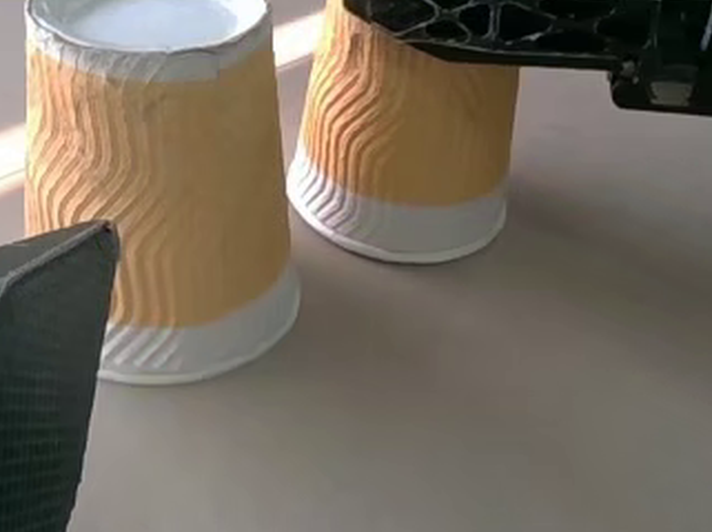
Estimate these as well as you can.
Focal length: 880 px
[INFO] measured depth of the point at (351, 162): 263 mm
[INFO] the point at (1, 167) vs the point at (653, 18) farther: the point at (1, 167)
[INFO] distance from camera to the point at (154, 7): 201 mm
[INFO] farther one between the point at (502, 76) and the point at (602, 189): the point at (602, 189)
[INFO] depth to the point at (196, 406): 229 mm
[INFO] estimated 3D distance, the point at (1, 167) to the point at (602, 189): 216 mm
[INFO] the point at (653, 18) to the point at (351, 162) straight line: 97 mm
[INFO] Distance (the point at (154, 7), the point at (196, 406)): 101 mm
